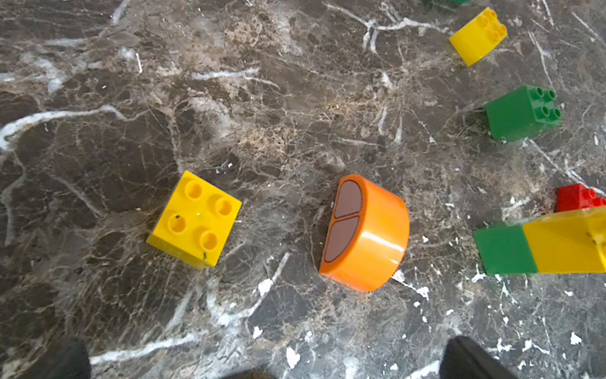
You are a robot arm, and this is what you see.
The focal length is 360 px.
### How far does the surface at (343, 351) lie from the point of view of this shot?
about 0.23 metres

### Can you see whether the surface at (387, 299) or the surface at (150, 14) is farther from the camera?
the surface at (387, 299)

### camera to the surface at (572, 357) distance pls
about 0.32 metres

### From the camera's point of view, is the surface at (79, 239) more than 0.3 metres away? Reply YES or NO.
NO

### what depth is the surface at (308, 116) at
about 0.25 metres

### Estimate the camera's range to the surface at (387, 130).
about 0.28 metres

